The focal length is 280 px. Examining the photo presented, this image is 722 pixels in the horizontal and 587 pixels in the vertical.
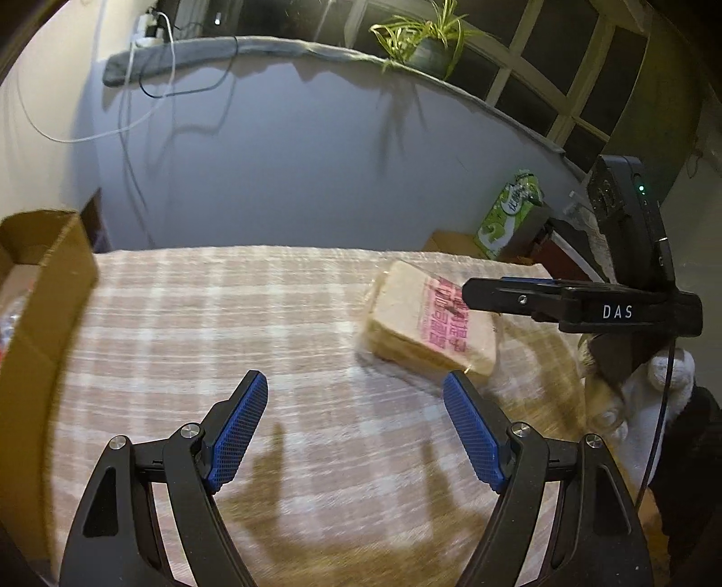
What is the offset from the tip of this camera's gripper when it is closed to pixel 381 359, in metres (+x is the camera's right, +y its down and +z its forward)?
(0.018, 0.008, 0.067)

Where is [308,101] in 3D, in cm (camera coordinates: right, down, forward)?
(-9.8, -40.9, 46.1)

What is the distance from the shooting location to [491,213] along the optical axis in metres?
0.796

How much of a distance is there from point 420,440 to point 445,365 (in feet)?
0.175

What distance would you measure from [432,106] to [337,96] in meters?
0.228

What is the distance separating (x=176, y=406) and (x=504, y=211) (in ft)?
2.976

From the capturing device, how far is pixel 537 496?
43 millimetres

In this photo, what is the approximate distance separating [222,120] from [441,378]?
597 mm

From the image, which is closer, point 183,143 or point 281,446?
point 281,446

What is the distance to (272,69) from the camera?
38.4 centimetres

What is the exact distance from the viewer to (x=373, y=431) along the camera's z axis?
162mm

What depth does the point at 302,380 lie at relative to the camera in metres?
0.171

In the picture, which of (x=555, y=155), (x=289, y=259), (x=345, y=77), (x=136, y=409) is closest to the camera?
(x=136, y=409)

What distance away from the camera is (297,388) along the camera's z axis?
16.7 cm

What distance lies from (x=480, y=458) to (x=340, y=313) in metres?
0.158

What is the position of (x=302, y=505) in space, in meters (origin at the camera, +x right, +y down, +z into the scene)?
(-0.030, 0.113, 0.120)

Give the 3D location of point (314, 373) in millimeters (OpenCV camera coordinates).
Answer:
(-28, 49, 177)

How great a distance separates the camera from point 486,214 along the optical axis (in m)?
0.842

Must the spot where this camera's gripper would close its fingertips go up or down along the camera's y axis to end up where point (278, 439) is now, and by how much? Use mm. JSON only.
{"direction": "down", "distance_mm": 46}

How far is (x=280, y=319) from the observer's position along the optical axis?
19.6 centimetres

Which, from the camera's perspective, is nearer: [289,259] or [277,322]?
[277,322]

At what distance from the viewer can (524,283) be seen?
127mm

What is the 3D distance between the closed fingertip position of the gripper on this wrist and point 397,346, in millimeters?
53

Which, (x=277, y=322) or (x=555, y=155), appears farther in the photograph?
(x=555, y=155)

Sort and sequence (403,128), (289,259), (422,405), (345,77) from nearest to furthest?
1. (422,405)
2. (289,259)
3. (345,77)
4. (403,128)

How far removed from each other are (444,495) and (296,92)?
25.44 inches

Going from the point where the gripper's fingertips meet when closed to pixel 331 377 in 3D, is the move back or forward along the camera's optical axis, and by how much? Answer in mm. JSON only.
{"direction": "forward", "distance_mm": 48}
